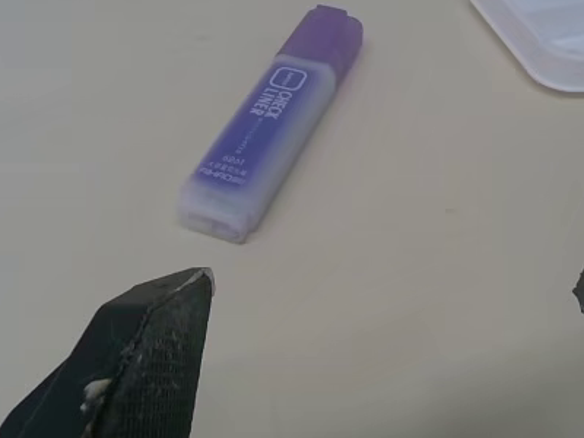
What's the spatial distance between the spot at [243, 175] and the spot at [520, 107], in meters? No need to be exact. 0.11
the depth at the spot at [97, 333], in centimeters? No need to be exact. 7
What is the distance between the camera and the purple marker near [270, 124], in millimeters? 203
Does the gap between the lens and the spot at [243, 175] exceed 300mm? No.
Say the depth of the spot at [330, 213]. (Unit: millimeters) 197
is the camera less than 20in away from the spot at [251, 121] Yes.
